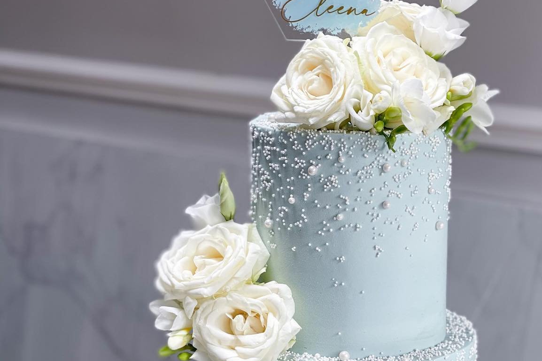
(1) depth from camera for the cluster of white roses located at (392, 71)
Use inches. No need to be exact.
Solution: 45 inches
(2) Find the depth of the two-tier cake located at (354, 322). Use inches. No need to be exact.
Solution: 46 inches
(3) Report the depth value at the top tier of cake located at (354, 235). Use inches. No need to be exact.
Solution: 46 inches
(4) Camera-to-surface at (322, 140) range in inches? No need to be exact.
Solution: 45 inches
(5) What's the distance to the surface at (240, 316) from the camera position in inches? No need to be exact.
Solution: 45 inches
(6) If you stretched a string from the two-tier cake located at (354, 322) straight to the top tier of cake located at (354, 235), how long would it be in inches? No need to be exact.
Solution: 3 inches
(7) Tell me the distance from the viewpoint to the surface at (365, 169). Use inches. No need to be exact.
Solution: 45 inches
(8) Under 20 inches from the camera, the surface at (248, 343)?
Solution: No
